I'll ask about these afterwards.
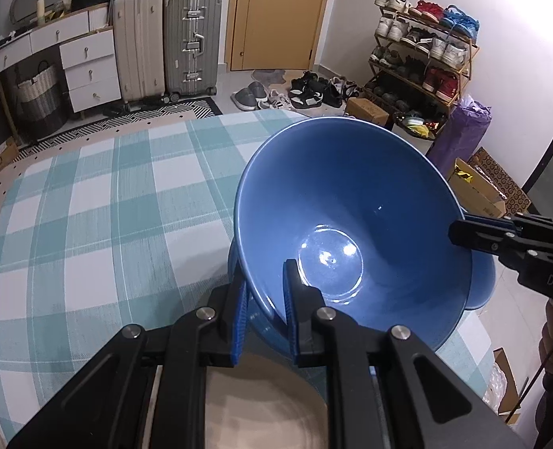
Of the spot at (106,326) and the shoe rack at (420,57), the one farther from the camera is the shoe rack at (420,57).
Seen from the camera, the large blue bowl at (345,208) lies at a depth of 0.217 meters.
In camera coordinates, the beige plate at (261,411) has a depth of 0.221 meters.
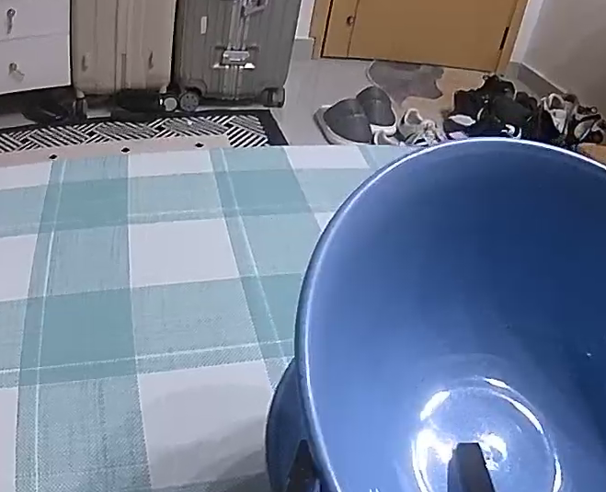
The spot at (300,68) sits 2.558 meters from the camera.
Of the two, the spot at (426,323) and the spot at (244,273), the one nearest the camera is the spot at (426,323).
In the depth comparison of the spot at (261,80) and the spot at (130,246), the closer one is the spot at (130,246).
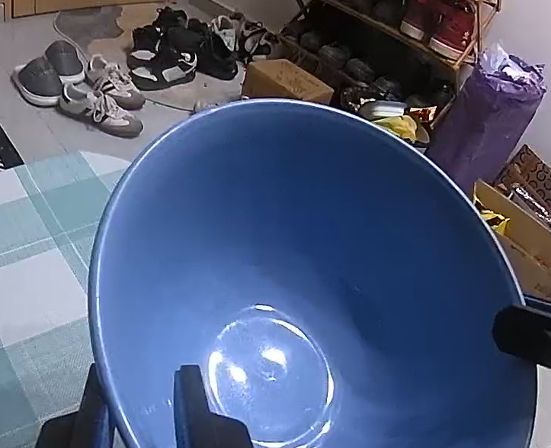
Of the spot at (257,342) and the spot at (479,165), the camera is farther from the spot at (479,165).
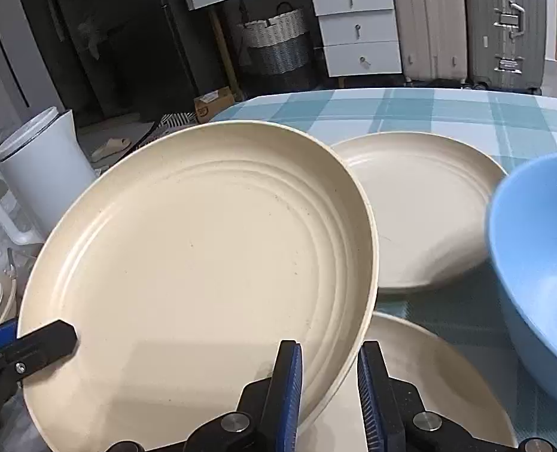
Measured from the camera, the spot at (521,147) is 0.342 meters away.
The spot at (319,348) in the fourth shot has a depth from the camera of 0.147 meters.
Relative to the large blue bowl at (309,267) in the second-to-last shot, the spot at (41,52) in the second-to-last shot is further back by 1.649 meters.
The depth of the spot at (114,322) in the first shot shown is 0.255 meters.
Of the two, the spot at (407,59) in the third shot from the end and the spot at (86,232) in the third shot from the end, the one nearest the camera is the spot at (86,232) in the third shot from the end.
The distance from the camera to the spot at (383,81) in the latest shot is 1.704 meters.
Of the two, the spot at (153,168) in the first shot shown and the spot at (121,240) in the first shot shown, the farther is the spot at (153,168) in the first shot shown.
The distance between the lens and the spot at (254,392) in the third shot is 0.186 meters.
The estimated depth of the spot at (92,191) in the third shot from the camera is 0.510 meters.
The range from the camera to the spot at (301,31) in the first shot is 2.162 meters.
